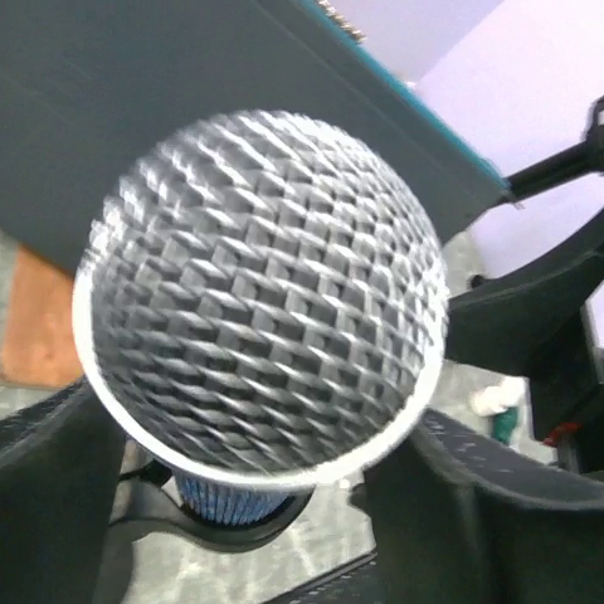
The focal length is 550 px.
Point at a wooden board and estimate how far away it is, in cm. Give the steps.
Location: (38, 357)
Edge pixels: (37, 386), (56, 268)
Apparent size = √((56 - 37)² + (386 - 268)²) = 120 px
Actual size ≈ 10.7 cm
Distance from the camera = focal length × actual size / apparent size = 550 × 10.7 / 120 = 49.0 cm
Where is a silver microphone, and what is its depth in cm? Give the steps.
Location: (261, 292)
Edge pixels: (248, 488), (273, 113)
Apparent size = √((273 - 248)² + (488 - 113)²) = 376 px
Actual size ≈ 6.9 cm
Distance from the camera = focal length × actual size / apparent size = 550 × 6.9 / 376 = 10.1 cm
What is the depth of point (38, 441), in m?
0.088
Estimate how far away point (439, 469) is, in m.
0.078
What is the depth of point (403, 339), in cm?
9.7
